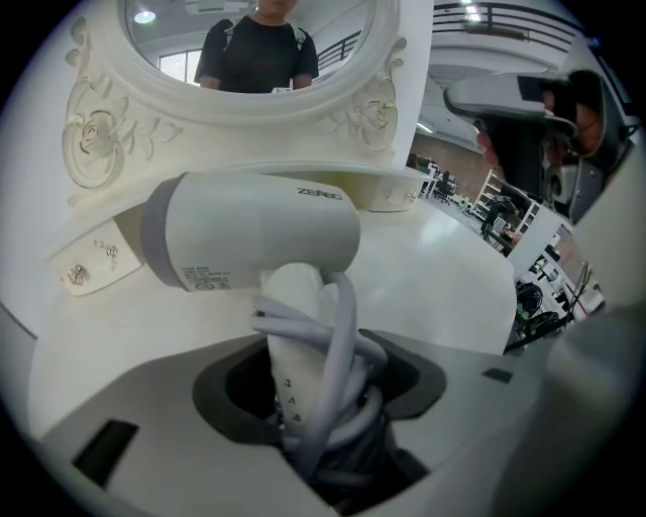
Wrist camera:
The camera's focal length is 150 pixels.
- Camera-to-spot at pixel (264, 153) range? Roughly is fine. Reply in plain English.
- The depth is 22cm.
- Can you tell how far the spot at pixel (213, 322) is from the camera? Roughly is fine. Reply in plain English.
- 11cm.
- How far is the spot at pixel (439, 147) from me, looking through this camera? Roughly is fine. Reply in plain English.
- Around 376cm.
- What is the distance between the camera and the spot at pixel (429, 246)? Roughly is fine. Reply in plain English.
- Estimated at 23cm.
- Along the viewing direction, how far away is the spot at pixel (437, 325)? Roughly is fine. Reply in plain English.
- The camera is 13cm from the spot at pixel (437, 325).
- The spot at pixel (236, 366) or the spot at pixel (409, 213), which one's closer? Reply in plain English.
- It looks like the spot at pixel (236, 366) is nearer.
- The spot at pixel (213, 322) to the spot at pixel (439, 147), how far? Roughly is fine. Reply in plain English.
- Straight line: 671cm.
